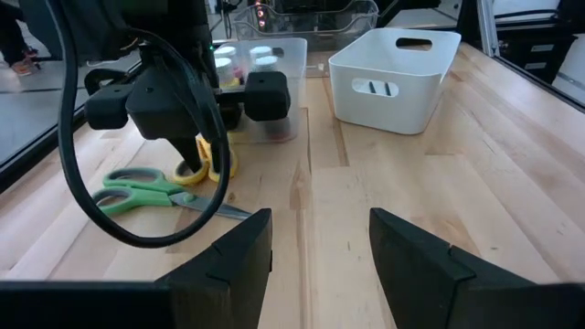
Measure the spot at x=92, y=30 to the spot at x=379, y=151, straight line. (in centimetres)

Somewhere around 29.2 cm.

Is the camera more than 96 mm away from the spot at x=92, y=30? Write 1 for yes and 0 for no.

1

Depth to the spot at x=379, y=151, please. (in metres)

Close to 0.354 m.

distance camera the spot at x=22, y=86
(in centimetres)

I'd say 317.4 cm.

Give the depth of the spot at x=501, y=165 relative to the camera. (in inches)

12.4 in, roughly.

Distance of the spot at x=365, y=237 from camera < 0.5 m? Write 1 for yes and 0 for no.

1

